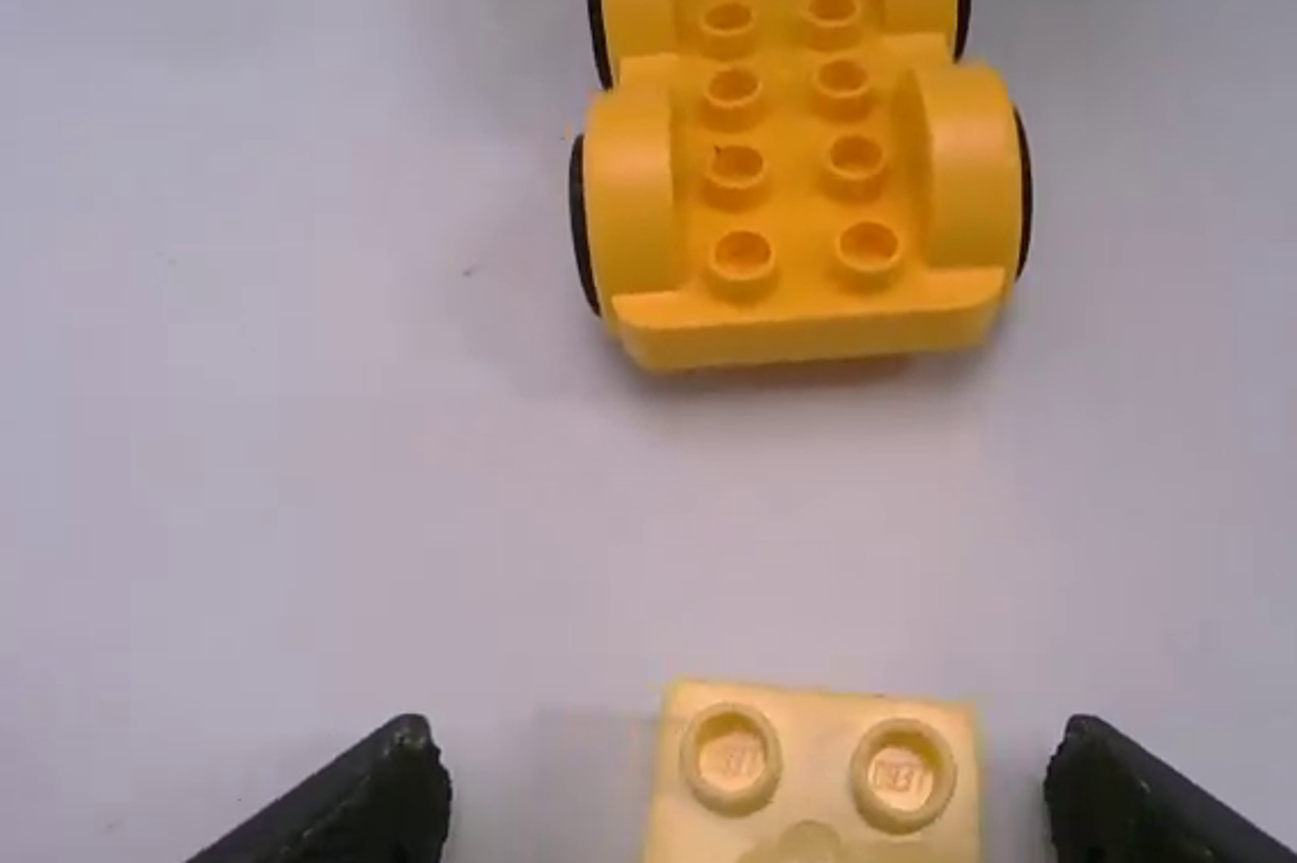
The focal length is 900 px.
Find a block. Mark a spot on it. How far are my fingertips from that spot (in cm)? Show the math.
Where the fingertips would meet: pixel (742, 767), depth ≈ 9.5 cm
Block: pixel (813, 822), depth ≈ 8.3 cm
Ahead = object depth - fingertip depth = 8.3 - 9.5 = -1.2 cm
Right of the fingertips ≈ 0.6 cm
Down from the fingertips ≈ 0.1 cm
Straight-line distance = sqrt(ahead^2 + right^2 + down^2) = sqrt((-1.2)^2 + 0.6^2 + 0.1^2) = 1.3 cm
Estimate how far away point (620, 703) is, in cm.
11.0
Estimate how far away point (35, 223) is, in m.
0.16
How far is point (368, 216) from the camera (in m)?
0.15
